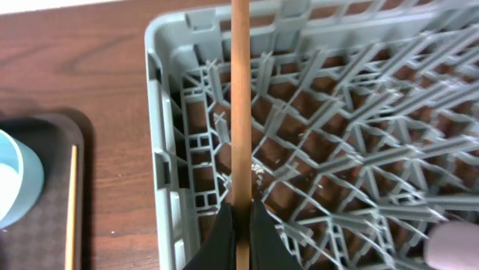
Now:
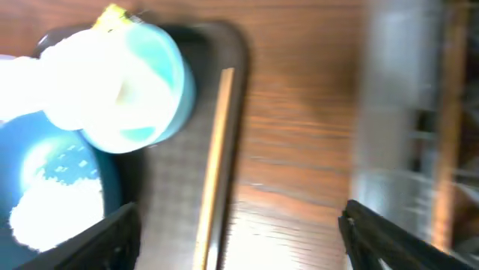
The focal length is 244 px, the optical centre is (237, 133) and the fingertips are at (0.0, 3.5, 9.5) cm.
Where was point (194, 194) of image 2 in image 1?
[54, 262]
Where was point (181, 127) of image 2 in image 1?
[33, 204]
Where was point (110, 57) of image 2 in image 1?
out of view
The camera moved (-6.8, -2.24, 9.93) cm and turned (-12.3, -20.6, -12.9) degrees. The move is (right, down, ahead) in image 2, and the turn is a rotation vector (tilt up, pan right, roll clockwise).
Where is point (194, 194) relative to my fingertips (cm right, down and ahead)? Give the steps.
Same point in image 1: (54, 262)
Lens distortion: small, but the point shifts too little to triangulate reliably
Estimated depth ≈ 24.1 cm
Right of the camera = (x - centre x) * depth / focal length = (194 - 237) * 24.1 / 244 = -4.2 cm
Down from the camera = (y - centre y) * depth / focal length = (194 - 133) * 24.1 / 244 = 6.0 cm
Offset = (right, down, depth) - fingertips = (-4.2, 6.0, 24.1) - (0.0, 3.5, 9.5) = (-4.2, 2.5, 14.6) cm
Would closing now pinch that exact spot? no
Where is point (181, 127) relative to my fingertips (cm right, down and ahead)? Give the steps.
Same point in image 1: (33, 204)
Lens distortion: small, but the point shifts too little to triangulate reliably
Estimated depth ≈ 24.8 cm
Right of the camera = (x - centre x) * depth / focal length = (181 - 237) * 24.8 / 244 = -5.7 cm
Down from the camera = (y - centre y) * depth / focal length = (127 - 133) * 24.8 / 244 = -0.6 cm
Offset = (right, down, depth) - fingertips = (-5.7, -0.6, 24.8) - (0.0, 3.5, 9.5) = (-5.7, -4.1, 15.3) cm
Would closing now pinch that exact spot? no
